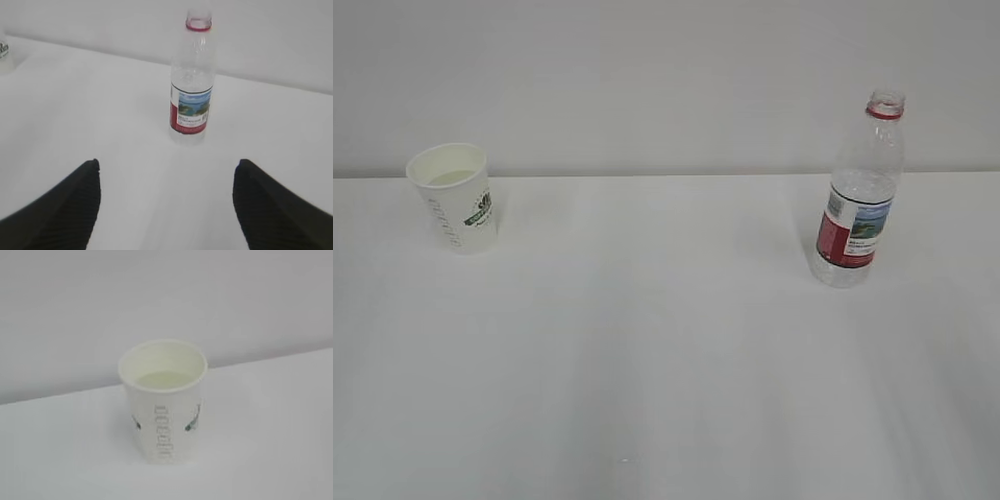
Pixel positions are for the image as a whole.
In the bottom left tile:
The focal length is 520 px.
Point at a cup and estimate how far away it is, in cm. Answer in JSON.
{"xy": [164, 403], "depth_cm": 48.2}
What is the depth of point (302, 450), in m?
0.559
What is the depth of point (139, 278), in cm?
60.1
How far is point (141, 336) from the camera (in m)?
0.661
